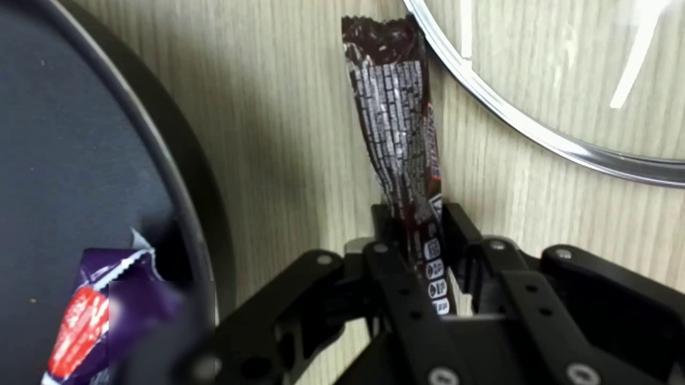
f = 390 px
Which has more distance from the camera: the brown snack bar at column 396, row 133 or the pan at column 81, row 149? pan
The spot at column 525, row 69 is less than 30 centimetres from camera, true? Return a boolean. true
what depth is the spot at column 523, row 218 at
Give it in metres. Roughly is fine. 0.17
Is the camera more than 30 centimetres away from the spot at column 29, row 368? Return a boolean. false
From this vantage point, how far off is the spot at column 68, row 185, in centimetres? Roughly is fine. 18
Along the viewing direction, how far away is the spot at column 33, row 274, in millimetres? 193
